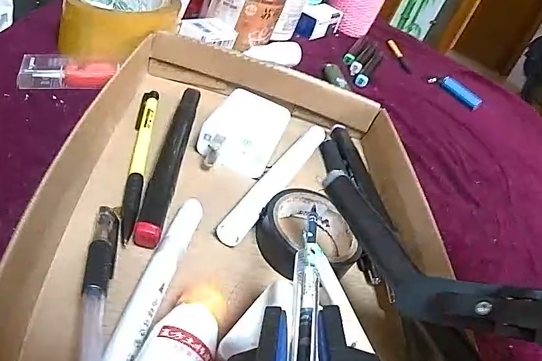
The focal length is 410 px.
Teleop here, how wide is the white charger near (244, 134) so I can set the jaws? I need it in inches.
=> 1.9 inches
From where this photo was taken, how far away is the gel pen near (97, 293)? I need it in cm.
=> 14.4 centimeters
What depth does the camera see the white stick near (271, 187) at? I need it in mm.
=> 243 millimeters
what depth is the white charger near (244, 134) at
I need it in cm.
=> 25.0 centimeters
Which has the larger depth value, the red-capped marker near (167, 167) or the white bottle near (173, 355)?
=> the red-capped marker
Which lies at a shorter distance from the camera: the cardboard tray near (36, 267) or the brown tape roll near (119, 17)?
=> the cardboard tray
